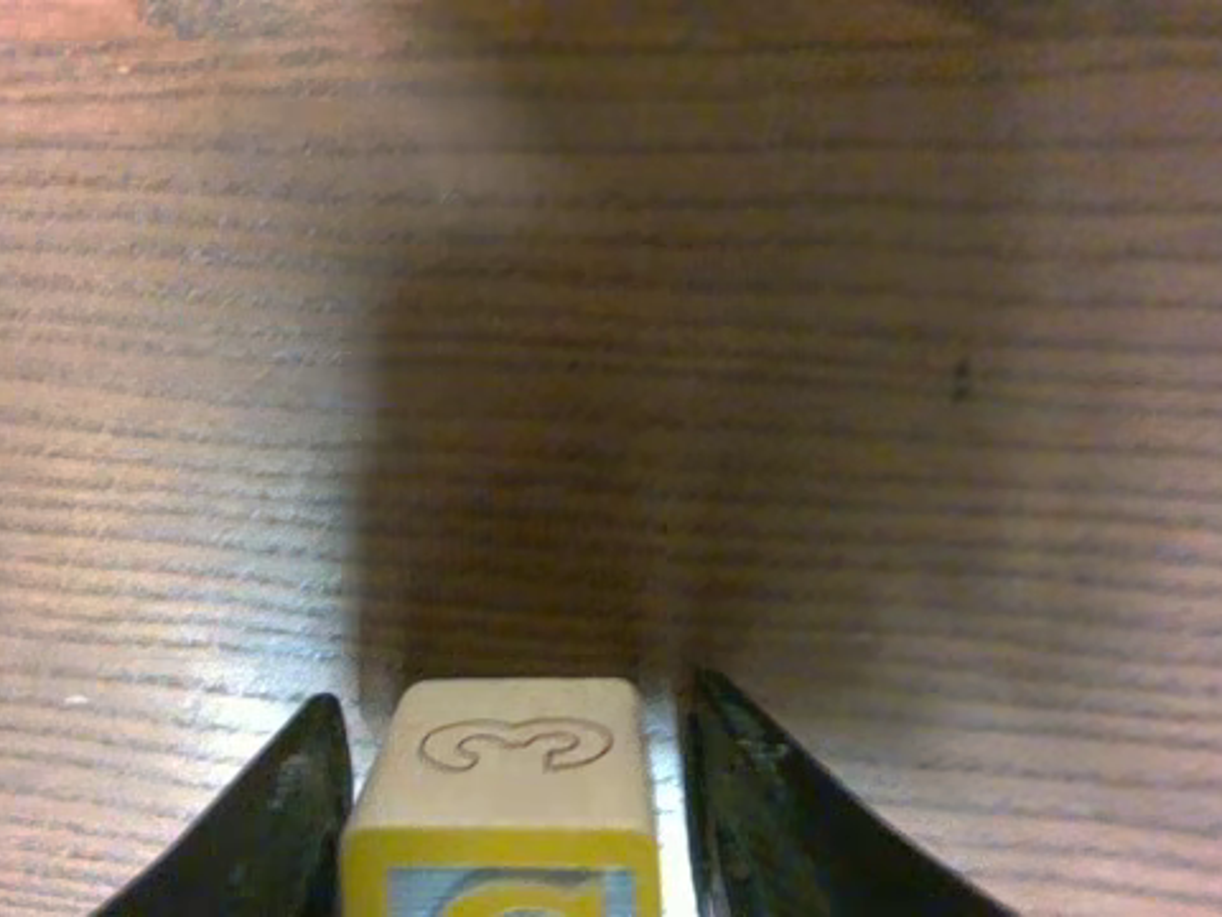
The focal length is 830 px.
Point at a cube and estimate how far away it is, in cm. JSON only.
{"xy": [500, 826], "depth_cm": 7.1}
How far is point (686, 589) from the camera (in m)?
0.099
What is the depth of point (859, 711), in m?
0.100
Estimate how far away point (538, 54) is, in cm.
9.2
